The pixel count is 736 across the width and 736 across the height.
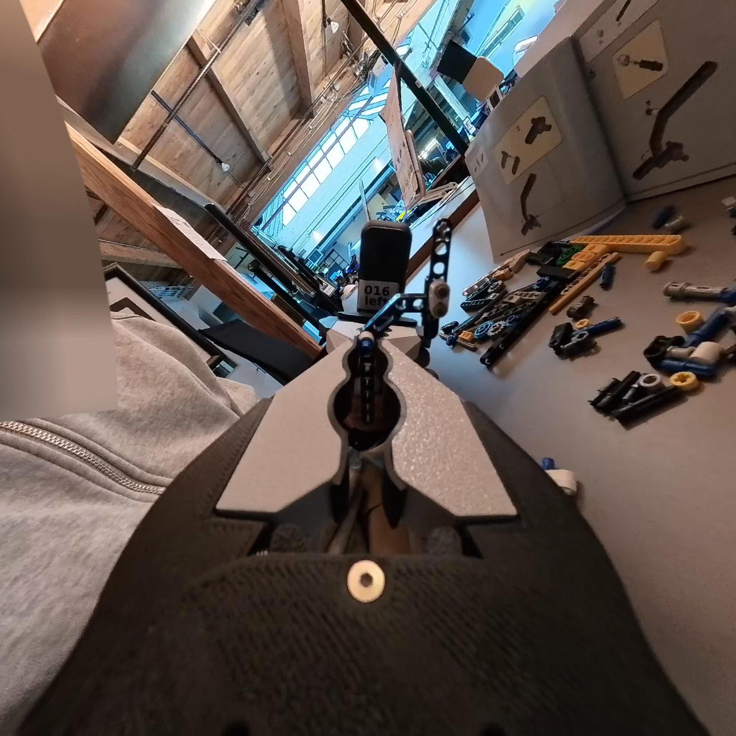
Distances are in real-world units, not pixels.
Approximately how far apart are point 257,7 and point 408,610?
4595 mm

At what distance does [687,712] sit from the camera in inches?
1.62

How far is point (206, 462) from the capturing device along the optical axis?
2.92 inches

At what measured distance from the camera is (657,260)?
0.578 ft

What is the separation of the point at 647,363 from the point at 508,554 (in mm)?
142

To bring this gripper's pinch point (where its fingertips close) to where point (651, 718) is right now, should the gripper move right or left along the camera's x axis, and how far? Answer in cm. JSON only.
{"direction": "right", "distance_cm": 3.5}

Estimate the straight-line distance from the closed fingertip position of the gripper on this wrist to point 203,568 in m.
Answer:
0.11

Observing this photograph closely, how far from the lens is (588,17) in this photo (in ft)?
0.67

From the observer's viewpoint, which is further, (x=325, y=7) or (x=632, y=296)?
(x=325, y=7)

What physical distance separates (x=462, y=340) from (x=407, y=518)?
0.25 m

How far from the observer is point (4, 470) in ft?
0.52

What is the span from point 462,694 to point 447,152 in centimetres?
570.1

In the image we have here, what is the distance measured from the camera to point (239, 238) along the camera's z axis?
0.84 metres

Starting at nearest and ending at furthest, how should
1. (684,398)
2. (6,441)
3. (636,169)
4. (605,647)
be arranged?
1. (605,647)
2. (684,398)
3. (6,441)
4. (636,169)

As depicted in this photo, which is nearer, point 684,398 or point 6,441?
point 684,398

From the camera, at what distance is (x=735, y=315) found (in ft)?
0.40

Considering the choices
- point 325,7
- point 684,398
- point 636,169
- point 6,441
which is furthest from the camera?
point 325,7

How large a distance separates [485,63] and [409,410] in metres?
3.14

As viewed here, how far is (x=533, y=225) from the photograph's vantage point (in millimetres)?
307

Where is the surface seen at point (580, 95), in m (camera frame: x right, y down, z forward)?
(0.156, -0.200, 0.226)

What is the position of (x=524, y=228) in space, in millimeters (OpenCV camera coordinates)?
(164, -145, 322)

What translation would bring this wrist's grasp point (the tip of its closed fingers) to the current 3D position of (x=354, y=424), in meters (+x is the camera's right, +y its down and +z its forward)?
(-0.013, 0.068, 0.143)

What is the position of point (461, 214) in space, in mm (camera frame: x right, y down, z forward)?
(252, -416, 834)

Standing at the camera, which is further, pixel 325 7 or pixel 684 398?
pixel 325 7

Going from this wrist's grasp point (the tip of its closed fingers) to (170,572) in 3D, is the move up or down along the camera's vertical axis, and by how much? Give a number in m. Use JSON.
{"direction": "down", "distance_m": 0.050}

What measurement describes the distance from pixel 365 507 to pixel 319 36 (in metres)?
6.42

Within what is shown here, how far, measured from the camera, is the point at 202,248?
185.7 cm
